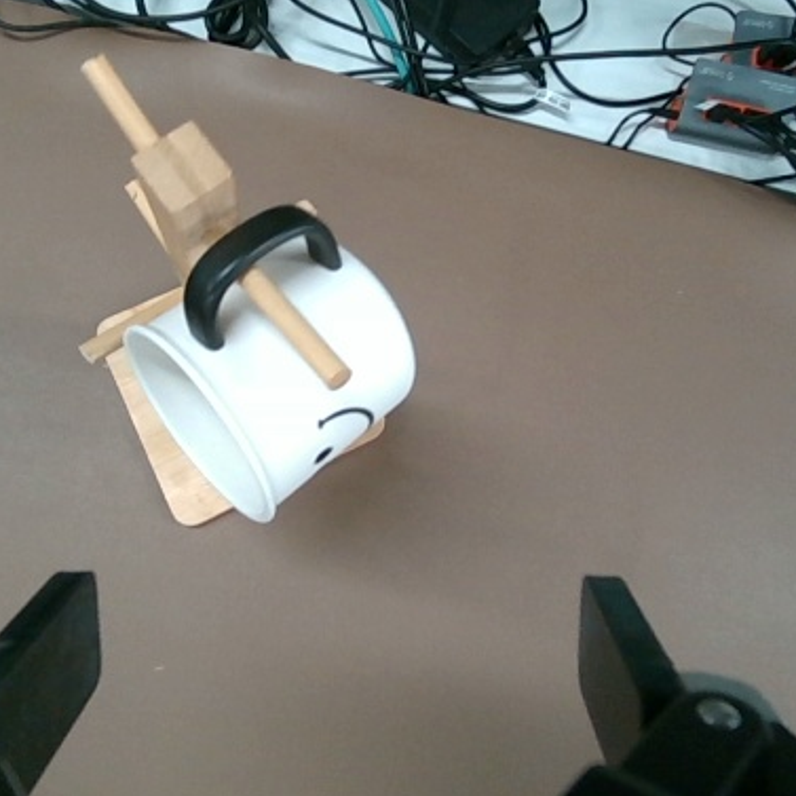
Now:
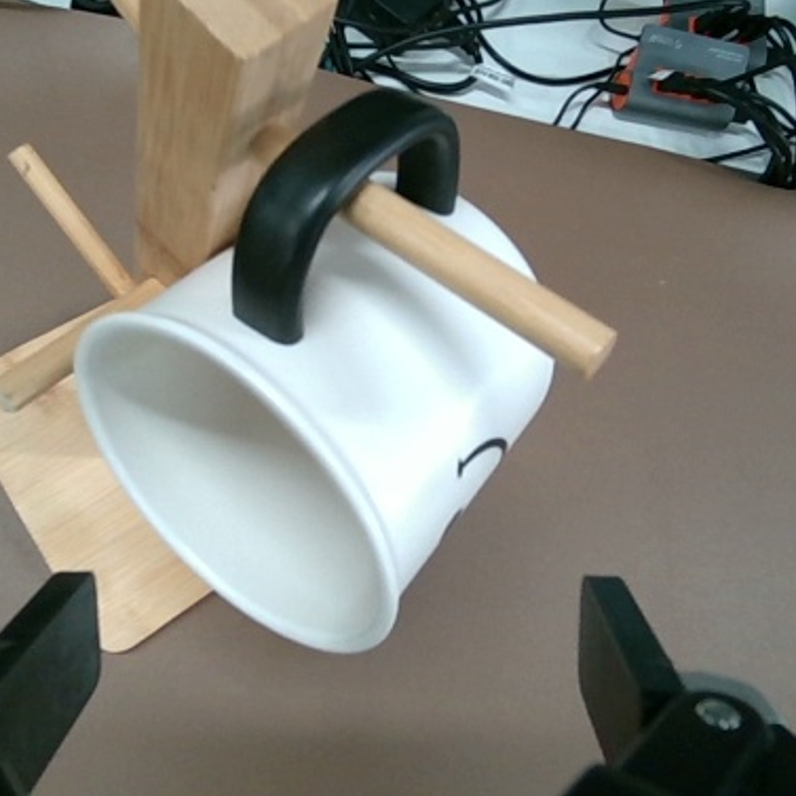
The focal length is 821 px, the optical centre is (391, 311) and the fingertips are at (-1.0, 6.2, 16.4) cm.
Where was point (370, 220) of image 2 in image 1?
[248, 289]
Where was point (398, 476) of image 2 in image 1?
[269, 428]
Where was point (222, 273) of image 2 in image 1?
[183, 304]
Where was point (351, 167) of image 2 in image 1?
[245, 257]
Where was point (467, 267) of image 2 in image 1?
[287, 324]
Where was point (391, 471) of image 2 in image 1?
[265, 425]
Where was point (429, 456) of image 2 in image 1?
[294, 418]
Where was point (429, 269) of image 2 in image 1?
[272, 320]
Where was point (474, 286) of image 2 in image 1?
[288, 334]
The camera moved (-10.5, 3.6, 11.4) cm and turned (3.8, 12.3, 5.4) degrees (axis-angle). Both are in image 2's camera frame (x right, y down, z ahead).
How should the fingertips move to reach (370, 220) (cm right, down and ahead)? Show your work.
In image 1: (248, 289)
Lens distortion: small
Corrected for the turn = (248, 289) rotated by (-3.8, -12.3, -5.4) degrees = (57, 367)
Shift in x = 57 − 370 = -313 px
Pixels from centre = 57 − 391 = -334 px
Depth = (focal length × move right − pixels from centre × move ahead) ÷ shift = (821 × (-10.5) − (-334) × 11.4) ÷ (-313) = (-8620.5 − (-3807.6)) ÷ (-313) = -4812.9 ÷ (-313) = 15.4 cm
Right of the camera = (x − centre x) × depth ÷ focal length = (370 − 391) × 15.4 ÷ 821 = -0.4 cm
Down from the camera = (y − centre y) × depth ÷ focal length = (220 − 311) × 15.4 ÷ 821 = -1.7 cm
Offset = (right, down, depth) − fingertips = (-0.4, -1.7, 15.4) − (-1.0, 6.2, 16.4) = (0.6, -7.9, -1.0) cm
Would the fingertips close on that exact spot? no
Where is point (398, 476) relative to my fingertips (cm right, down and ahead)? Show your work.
In image 1: (269, 428)
Lens distortion: small
Corrected for the turn = (269, 428) rotated by (-3.8, -12.3, -5.4) degrees = (93, 513)
Shift in x = 93 − 398 = -305 px
Pixels from centre = 93 − 391 = -298 px
Depth = (focal length × move right − pixels from centre × move ahead) ÷ shift = (821 × (-10.5) − (-298) × 11.4) ÷ (-305) = (-8620.5 − (-3397.2)) ÷ (-305) = -5223.3 ÷ (-305) = 17.1 cm
Right of the camera = (x − centre x) × depth ÷ focal length = (398 − 391) × 17.1 ÷ 821 = 0.1 cm
Down from the camera = (y − centre y) × depth ÷ focal length = (476 − 311) × 17.1 ÷ 821 = 3.4 cm
Offset = (right, down, depth) − fingertips = (0.1, 3.4, 17.1) − (-1.0, 6.2, 16.4) = (1.1, -2.8, 0.7) cm
Would the fingertips close on that exact spot? no
